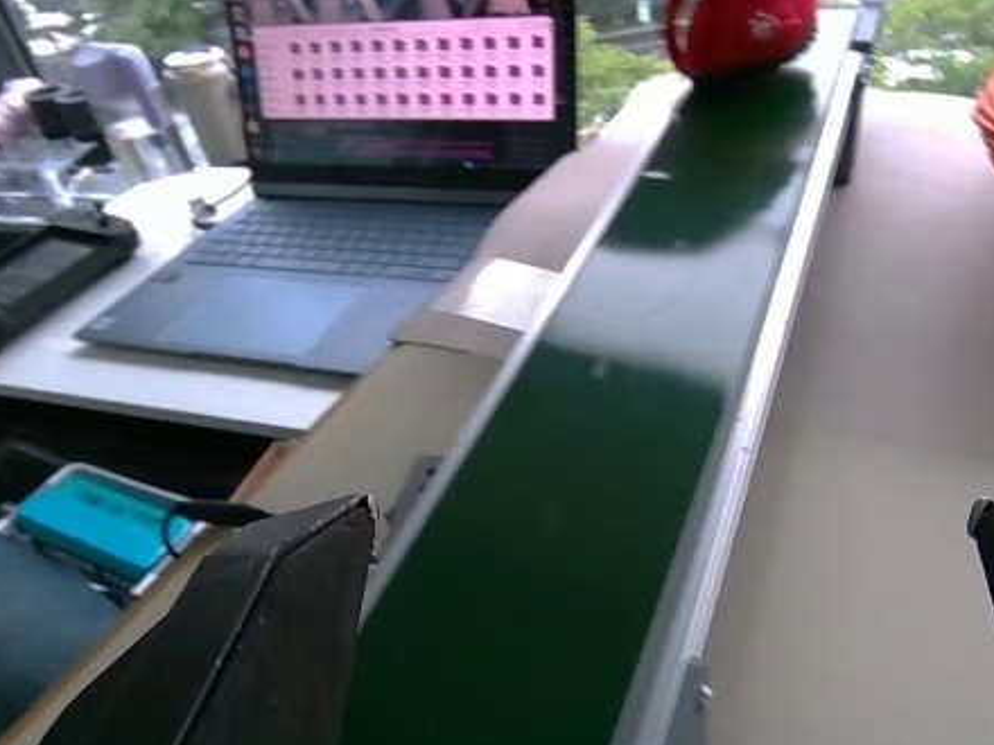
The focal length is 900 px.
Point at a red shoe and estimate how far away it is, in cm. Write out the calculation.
Position in the image: (755, 14)
Edge pixels: (669, 10), (816, 10)
Size in pixels = 816 - 669 = 147 px
True size ≈ 8.1 cm
Depth = focal length × true size / size in pixels = 900 × 8.1 / 147 = 49.6 cm
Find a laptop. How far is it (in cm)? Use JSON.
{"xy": [405, 66], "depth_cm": 76.1}
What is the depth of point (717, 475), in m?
0.22
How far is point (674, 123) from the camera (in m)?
0.47
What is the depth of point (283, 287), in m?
0.70
